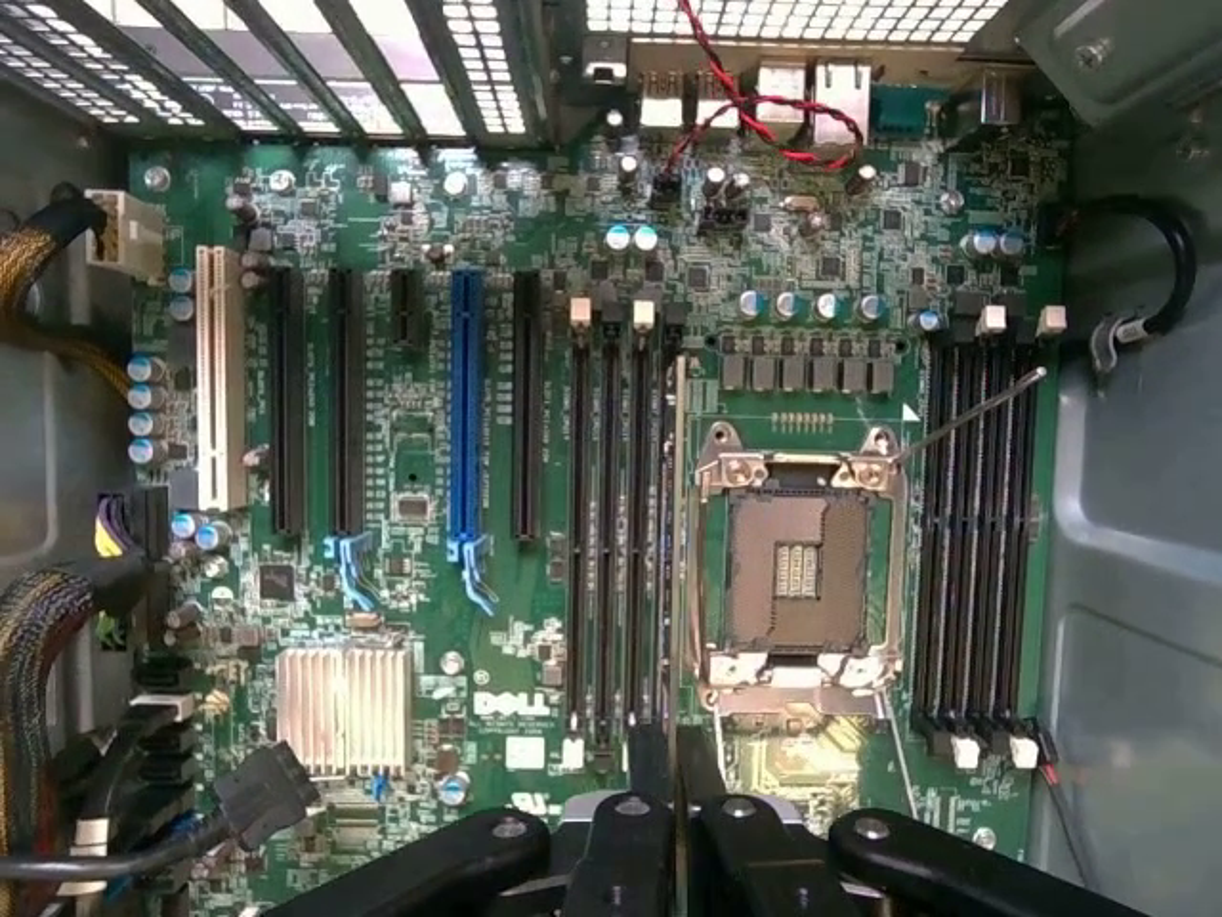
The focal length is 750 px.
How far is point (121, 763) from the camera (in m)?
0.239
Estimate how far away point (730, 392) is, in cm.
26.1
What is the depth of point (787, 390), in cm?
26.1
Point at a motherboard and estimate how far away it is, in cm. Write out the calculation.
Position in the image: (524, 444)
Opposite edges: (172, 530), (1050, 497)
Apparent size = √((1050 - 172)² + (530 - 497)²) = 879 px
Physical size ≈ 30.5 cm
Depth = focal length · physical size / apparent size = 750 · 30.5 / 879 = 26.0 cm
